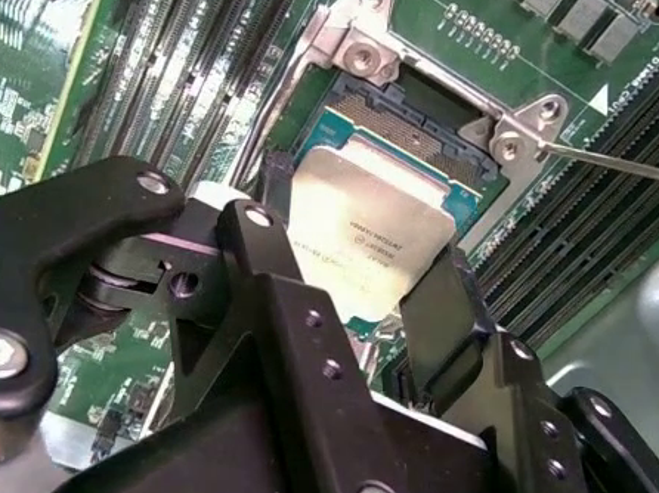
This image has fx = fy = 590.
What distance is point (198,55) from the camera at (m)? About 0.146 meters.
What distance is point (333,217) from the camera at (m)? About 0.145 meters.
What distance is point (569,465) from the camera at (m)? About 0.089 meters.
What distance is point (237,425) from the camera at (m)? About 0.070 meters.
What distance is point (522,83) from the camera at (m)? About 0.152 meters.
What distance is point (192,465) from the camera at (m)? About 0.062 meters.
